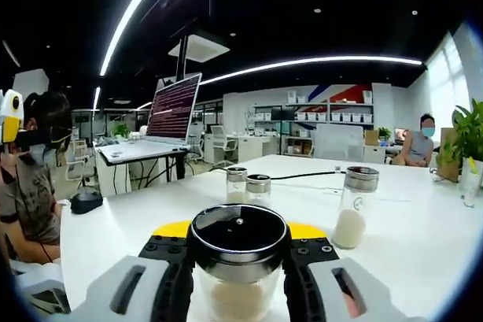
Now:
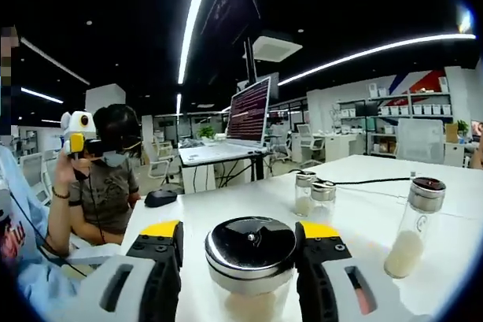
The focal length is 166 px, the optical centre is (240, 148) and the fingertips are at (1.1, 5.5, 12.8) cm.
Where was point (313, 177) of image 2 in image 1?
[244, 172]
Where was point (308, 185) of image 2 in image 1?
[241, 179]
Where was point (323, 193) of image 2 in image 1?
[258, 185]
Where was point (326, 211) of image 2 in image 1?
[261, 202]
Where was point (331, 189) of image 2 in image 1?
[266, 181]
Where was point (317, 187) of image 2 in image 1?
[251, 180]
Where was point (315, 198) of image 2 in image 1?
[251, 190]
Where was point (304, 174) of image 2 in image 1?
[234, 170]
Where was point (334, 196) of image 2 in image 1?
[269, 188]
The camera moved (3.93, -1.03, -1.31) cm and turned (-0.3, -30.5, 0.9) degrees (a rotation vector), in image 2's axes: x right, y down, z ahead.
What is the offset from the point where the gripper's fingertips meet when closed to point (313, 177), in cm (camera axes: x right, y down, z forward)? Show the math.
In image 1: (244, 172)
Lens distortion: too large to triangulate
Depth ≈ 30.6 cm
Right of the camera ≈ 14.7 cm
Down from the camera ≈ 5.9 cm
From the fingertips = (right, down, depth) - fingertips = (14.7, 5.9, 30.6) - (1.1, 5.5, 12.8) = (13.6, 0.4, 17.8) cm
Is that point where the fingertips would close? no
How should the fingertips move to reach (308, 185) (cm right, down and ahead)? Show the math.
In image 1: (241, 179)
Lens distortion: too large to triangulate
Depth ≈ 30.4 cm
Right of the camera ≈ 13.6 cm
Down from the camera ≈ 7.4 cm
From the fingertips = (right, down, depth) - fingertips = (13.6, 7.4, 30.4) - (1.1, 5.5, 12.8) = (12.5, 1.9, 17.6) cm
Is that point where the fingertips would close? no
